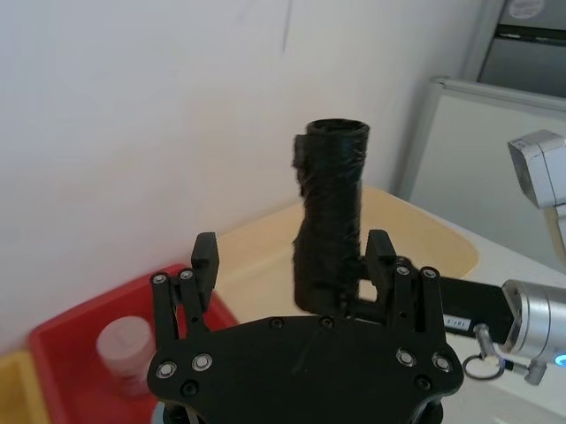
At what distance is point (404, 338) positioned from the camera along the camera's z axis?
0.109 m

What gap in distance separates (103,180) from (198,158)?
0.369ft

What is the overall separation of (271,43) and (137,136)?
0.647ft

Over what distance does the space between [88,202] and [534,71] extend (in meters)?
0.987

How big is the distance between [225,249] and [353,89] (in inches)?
13.38

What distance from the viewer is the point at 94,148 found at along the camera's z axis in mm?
329

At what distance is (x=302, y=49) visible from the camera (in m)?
0.459

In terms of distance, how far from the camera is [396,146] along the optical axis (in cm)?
81.6

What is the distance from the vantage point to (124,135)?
1.131 feet

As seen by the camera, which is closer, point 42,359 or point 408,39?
point 42,359

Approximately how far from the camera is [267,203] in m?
0.561

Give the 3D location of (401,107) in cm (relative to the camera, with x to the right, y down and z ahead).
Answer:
(25.3, -22.4, 73.9)

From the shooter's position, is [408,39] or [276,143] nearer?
[276,143]

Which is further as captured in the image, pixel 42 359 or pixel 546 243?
pixel 546 243

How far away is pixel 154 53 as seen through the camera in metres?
0.328

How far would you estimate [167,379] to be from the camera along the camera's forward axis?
10.3 centimetres

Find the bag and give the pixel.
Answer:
(329, 212)

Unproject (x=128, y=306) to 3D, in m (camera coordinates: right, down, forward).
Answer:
(-0.185, 0.113, 0.418)
